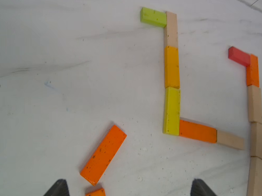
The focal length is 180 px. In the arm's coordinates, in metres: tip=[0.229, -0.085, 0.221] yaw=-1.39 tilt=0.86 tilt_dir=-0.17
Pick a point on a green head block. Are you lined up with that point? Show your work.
Green head block: at (153, 17)
Going straight down, the gripper lands at: (77, 162)
Error right in the picture ≈ 0.143 m
Error up in the picture ≈ 0.282 m
Picture right, in the arm's axes = (cos(yaw), sin(yaw)) = (cos(-1.39), sin(-1.39)) = (0.180, -0.984)
Picture up, in the arm's axes = (-sin(yaw), cos(yaw)) = (0.984, 0.180)
Move = error right × picture right + error up × picture up = 0.143 × (0.180, -0.984) + 0.282 × (0.984, 0.180) = (0.303, -0.090) m
Target = tip + move = (0.229, -0.085) + (0.303, -0.090) = (0.532, -0.175) m
Length of the move = √(0.303² + (-0.090)²) = 0.316 m
Lined up (within 0.02 m)? 0.316 ≥ 0.02, so no
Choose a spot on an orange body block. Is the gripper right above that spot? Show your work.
Orange body block: at (198, 132)
Going straight down, the gripper lands at: (77, 162)
Error right in the picture ≈ 0.230 m
Error up in the picture ≈ 0.048 m
Picture right, in the arm's axes = (cos(yaw), sin(yaw)) = (cos(-1.39), sin(-1.39)) = (0.180, -0.984)
Picture up, in the arm's axes = (-sin(yaw), cos(yaw)) = (0.984, 0.180)
Move = error right × picture right + error up × picture up = 0.230 × (0.180, -0.984) + 0.048 × (0.984, 0.180) = (0.089, -0.218) m
Target = tip + move = (0.229, -0.085) + (0.089, -0.218) = (0.318, -0.303) m
Length of the move = √(0.089² + (-0.218)²) = 0.235 m
Lined up (within 0.02 m)? 0.235 ≥ 0.02, so no
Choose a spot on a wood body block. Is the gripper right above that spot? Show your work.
Wood body block: at (229, 140)
Going straight down, the gripper lands at: (77, 162)
Error right in the picture ≈ 0.309 m
Error up in the picture ≈ 0.035 m
Picture right, in the arm's axes = (cos(yaw), sin(yaw)) = (cos(-1.39), sin(-1.39)) = (0.180, -0.984)
Picture up, in the arm's axes = (-sin(yaw), cos(yaw)) = (0.984, 0.180)
Move = error right × picture right + error up × picture up = 0.309 × (0.180, -0.984) + 0.035 × (0.984, 0.180) = (0.090, -0.298) m
Target = tip + move = (0.229, -0.085) + (0.090, -0.298) = (0.319, -0.383) m
Length of the move = √(0.090² + (-0.298)²) = 0.311 m
Lined up (within 0.02 m)? 0.311 ≥ 0.02, so no
